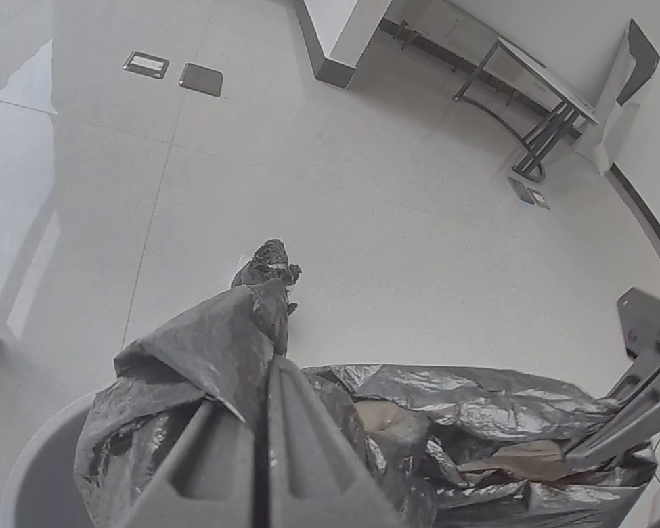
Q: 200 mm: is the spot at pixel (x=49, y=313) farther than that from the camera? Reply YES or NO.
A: YES
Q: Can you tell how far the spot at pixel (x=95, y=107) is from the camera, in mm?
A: It's about 625 mm away.
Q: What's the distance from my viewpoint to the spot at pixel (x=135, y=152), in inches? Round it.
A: 25 in or so.
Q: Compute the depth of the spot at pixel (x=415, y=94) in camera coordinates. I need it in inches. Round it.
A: The spot at pixel (x=415, y=94) sits about 63 in away.
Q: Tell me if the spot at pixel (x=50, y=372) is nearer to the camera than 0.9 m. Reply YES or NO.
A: YES
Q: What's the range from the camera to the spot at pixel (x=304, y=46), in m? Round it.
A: Depth: 1.34 m.
